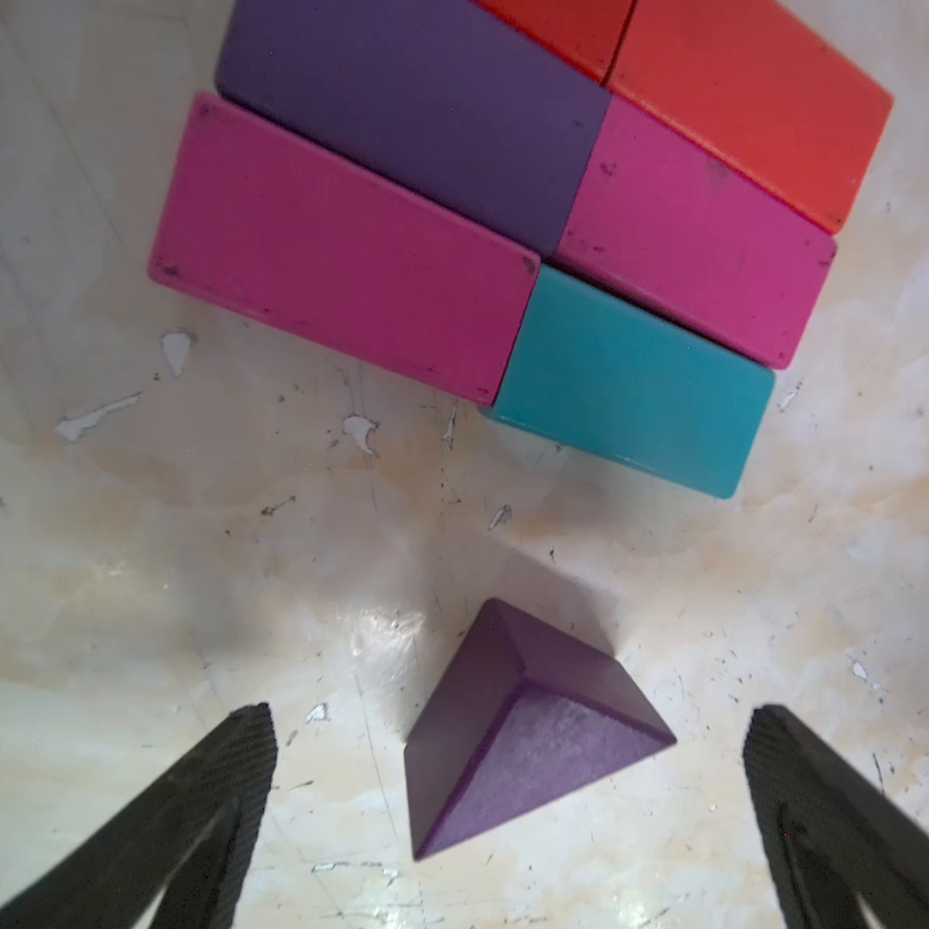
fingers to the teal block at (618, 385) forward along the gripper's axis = 0.038 m
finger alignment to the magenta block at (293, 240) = 0.035 m to the left / 0.078 m up
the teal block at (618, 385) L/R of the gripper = Right
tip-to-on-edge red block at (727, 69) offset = 0.043 m to the right / 0.103 m up / 0.056 m forward
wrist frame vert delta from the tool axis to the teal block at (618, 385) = 0.051 m up
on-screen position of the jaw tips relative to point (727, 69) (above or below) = Below
